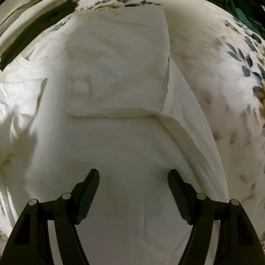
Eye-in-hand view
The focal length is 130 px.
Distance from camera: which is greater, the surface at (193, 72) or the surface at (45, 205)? The surface at (193, 72).
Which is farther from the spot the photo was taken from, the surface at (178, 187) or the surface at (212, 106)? The surface at (212, 106).
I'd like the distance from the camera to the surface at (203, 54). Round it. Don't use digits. Fifteen centimetres.
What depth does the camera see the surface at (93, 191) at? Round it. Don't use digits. Nine centimetres.
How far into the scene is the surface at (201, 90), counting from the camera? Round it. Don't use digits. Fifteen centimetres.
